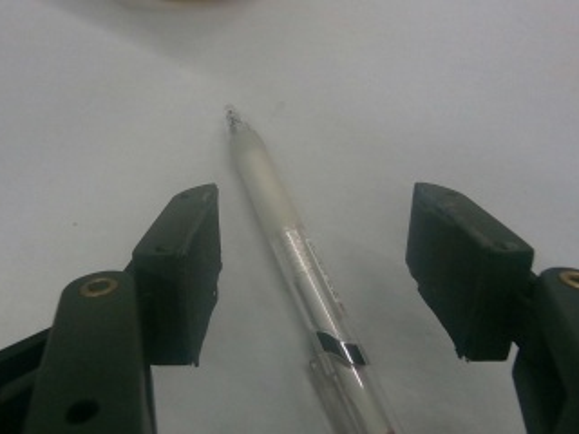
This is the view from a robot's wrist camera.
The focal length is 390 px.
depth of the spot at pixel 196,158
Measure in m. 0.14
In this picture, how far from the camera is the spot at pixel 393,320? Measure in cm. 12
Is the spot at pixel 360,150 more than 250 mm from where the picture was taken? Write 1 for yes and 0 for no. 0
